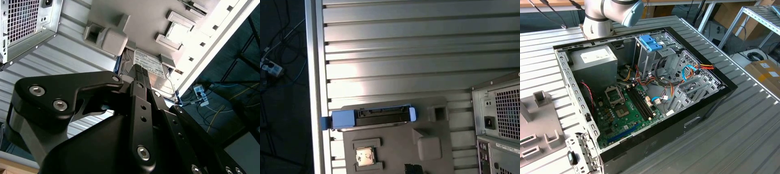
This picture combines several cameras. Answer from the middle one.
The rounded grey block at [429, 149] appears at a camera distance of 9 in.
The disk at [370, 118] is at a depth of 9 in.
